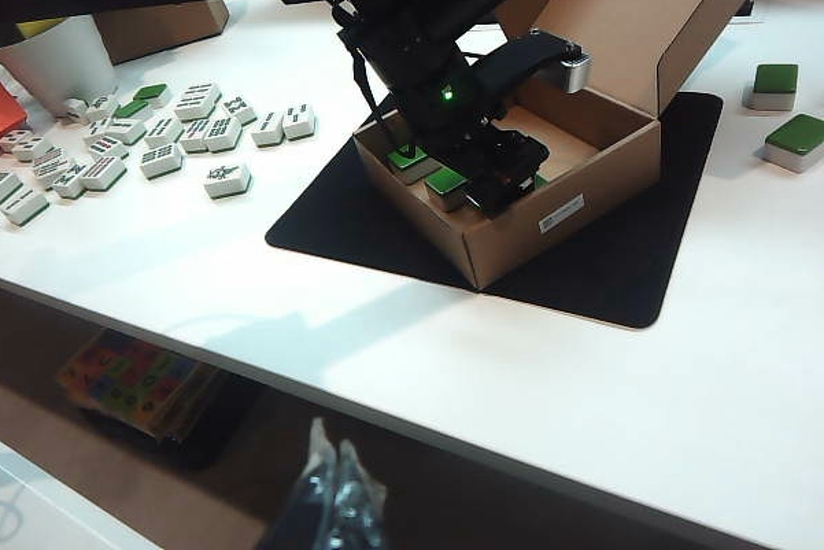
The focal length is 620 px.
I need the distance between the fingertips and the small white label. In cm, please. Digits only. 41.8
